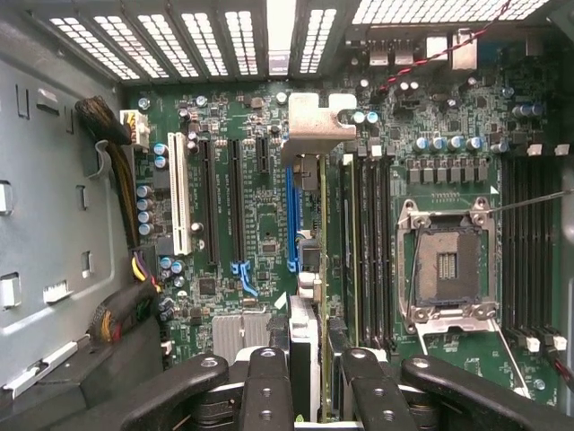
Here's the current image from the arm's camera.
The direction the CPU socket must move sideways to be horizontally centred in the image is left.
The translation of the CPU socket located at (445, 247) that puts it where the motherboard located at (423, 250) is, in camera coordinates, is 1.7 cm to the left, 0.3 cm down and 0.0 cm back.
